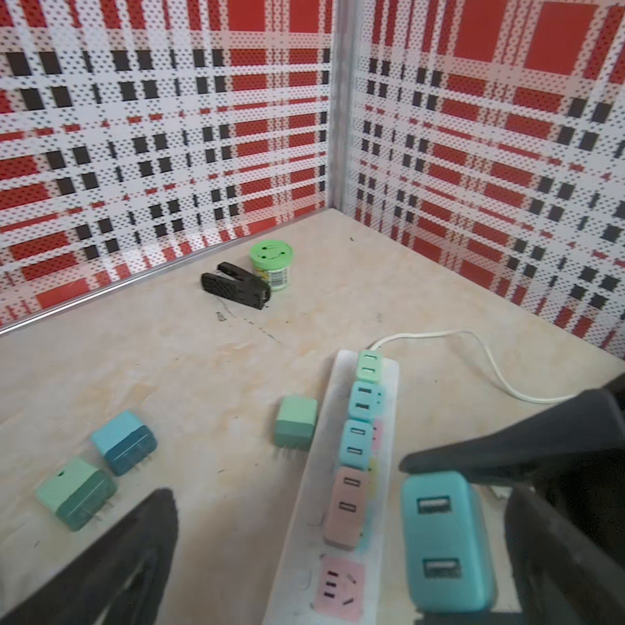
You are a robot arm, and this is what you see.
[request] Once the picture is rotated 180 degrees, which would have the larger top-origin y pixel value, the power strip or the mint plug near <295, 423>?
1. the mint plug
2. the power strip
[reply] 1
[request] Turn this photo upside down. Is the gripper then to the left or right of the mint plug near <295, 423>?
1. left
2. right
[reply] 1
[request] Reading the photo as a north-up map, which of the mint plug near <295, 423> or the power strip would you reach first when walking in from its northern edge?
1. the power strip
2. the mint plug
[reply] 2
